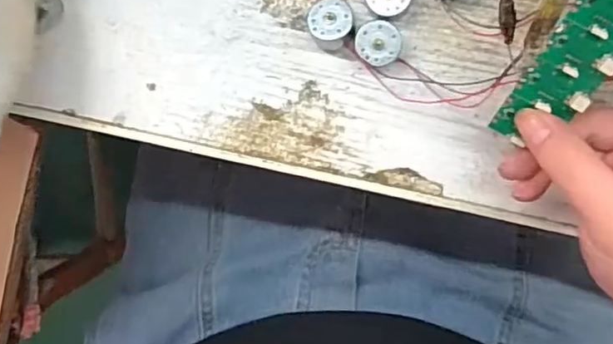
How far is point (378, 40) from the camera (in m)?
0.299
